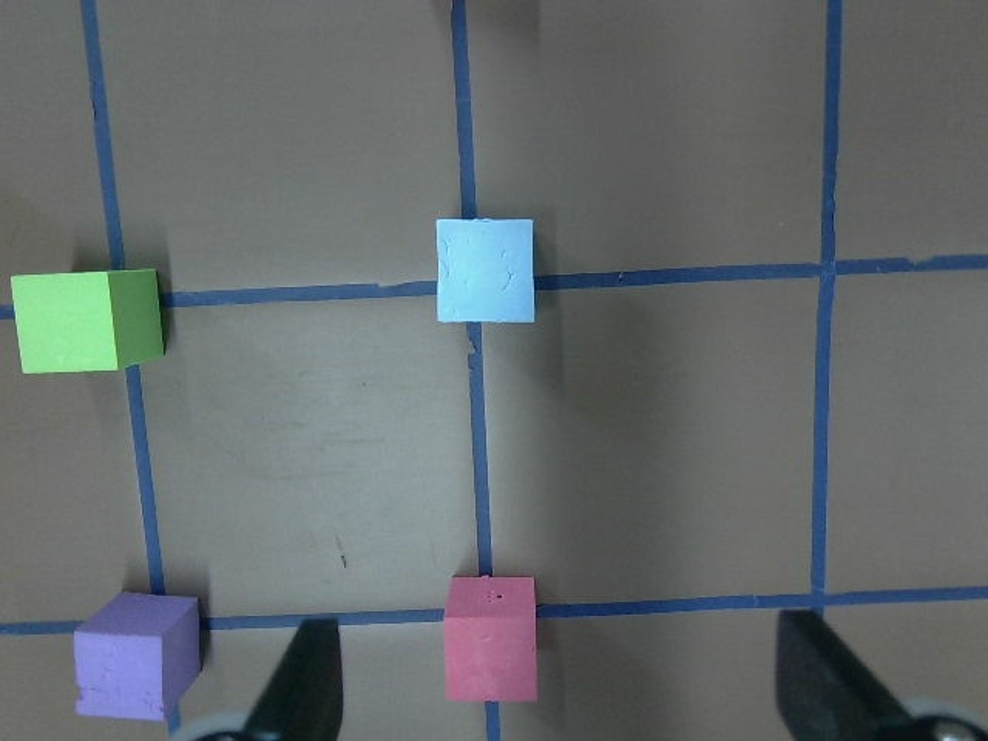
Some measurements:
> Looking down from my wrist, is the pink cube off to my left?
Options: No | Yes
Yes
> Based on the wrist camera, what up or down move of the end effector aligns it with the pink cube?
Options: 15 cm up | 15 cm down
15 cm down
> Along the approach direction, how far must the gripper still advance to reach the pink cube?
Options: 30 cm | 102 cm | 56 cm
30 cm
